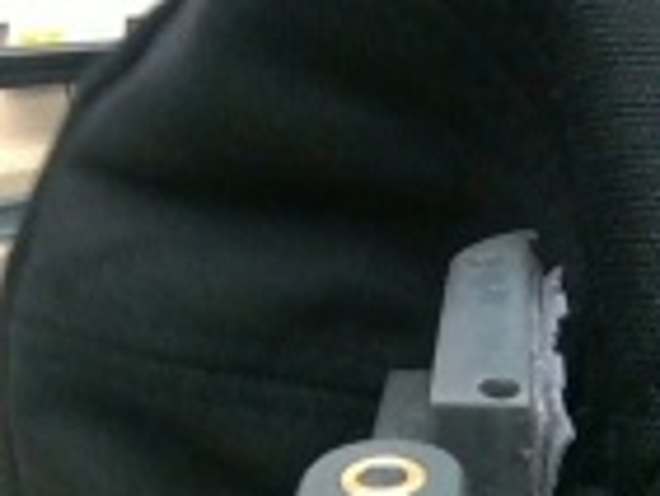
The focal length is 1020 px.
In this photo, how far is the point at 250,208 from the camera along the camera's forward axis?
160mm

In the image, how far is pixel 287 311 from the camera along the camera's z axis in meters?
0.15

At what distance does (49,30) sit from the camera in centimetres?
148.1

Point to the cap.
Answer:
(545, 30)

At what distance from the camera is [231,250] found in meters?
0.16

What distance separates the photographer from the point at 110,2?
1.61 metres

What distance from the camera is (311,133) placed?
149 mm
